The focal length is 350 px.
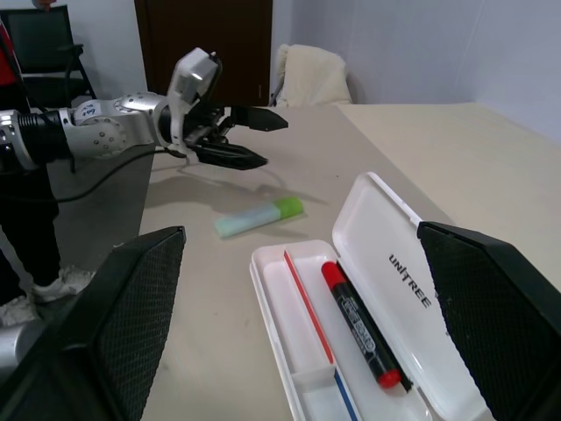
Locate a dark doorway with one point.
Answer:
[202, 45]

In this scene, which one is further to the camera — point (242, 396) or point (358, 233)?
point (358, 233)

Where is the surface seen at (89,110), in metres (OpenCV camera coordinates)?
(-0.212, -0.115, 0.391)

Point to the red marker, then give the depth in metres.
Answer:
(359, 324), 0.292 metres

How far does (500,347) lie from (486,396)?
0.01 metres

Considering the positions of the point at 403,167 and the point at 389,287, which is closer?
the point at 389,287

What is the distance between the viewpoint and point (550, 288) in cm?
6.3

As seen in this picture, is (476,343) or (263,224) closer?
(476,343)

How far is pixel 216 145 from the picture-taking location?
0.38 metres

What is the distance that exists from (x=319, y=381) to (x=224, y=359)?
3.02 inches

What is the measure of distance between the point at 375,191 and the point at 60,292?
121.2 cm

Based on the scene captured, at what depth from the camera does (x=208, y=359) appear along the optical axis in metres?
0.28

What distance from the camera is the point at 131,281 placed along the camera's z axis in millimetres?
66

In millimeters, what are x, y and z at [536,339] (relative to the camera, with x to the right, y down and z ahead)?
(45, 22, 59)

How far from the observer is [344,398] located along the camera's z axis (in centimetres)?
24.9

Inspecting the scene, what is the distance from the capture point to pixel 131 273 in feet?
0.22

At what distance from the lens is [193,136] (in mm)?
385

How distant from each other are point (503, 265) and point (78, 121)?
0.42 meters

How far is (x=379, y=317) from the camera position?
11.99 inches
